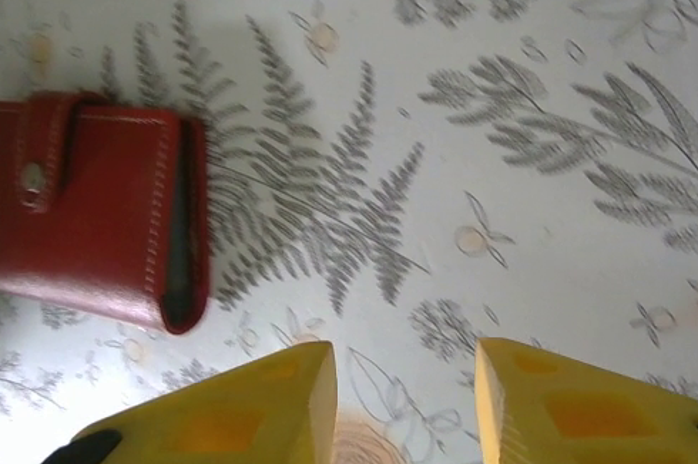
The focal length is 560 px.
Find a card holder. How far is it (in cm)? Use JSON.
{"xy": [74, 214], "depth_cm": 18.3}
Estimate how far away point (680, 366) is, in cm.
13.9
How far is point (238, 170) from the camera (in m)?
0.184
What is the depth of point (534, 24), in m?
0.143
